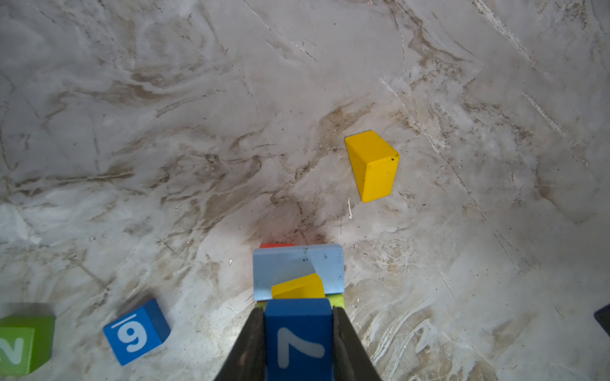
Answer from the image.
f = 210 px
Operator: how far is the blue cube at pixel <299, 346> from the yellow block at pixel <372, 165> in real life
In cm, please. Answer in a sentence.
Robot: The distance separating the yellow block at pixel <372, 165> and the blue cube at pixel <299, 346> is roughly 12.9 centimetres.
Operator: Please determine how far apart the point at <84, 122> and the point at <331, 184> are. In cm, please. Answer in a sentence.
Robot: In the real scene, the point at <84, 122> and the point at <331, 184> are separated by 20.0 centimetres, point to point.
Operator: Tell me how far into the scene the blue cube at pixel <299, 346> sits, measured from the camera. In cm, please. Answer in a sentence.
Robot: The depth of the blue cube at pixel <299, 346> is 8.7 centimetres.
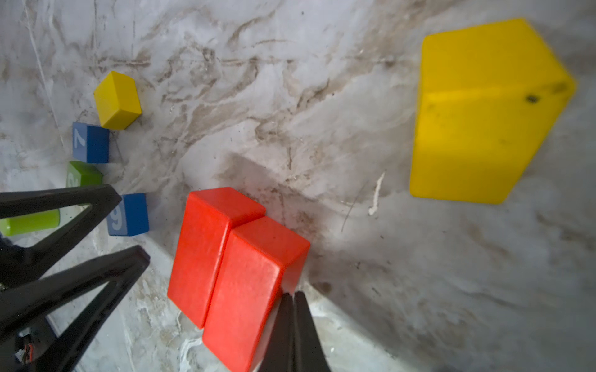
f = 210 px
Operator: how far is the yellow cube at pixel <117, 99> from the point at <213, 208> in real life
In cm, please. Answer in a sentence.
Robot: The distance separating the point at <213, 208> and the yellow cube at pixel <117, 99> is roughly 12.5 centimetres.
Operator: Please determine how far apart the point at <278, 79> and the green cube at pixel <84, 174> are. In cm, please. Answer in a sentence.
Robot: In the real scene, the point at <278, 79> and the green cube at pixel <84, 174> are separated by 19.9 centimetres, point to point.
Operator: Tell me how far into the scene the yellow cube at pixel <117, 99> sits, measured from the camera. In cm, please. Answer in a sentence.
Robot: The depth of the yellow cube at pixel <117, 99> is 15.0 centimetres.
